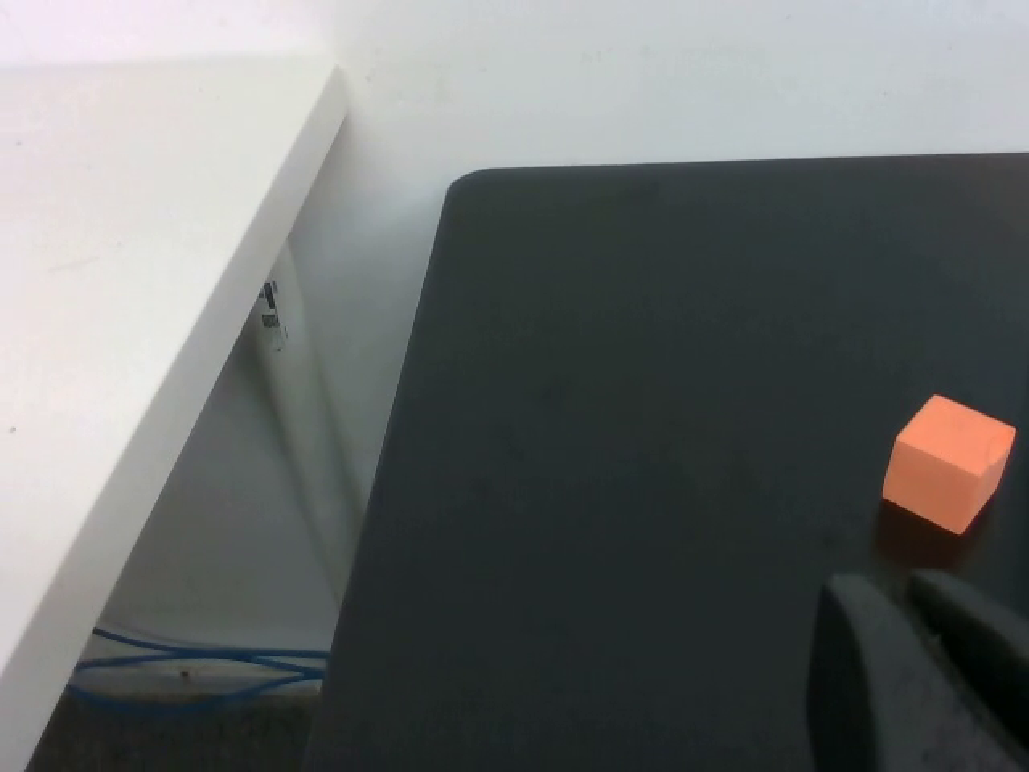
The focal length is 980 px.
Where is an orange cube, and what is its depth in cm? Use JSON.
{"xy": [949, 459], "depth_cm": 37.3}
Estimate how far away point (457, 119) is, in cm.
60.7
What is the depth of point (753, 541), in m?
0.386
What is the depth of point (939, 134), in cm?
58.8
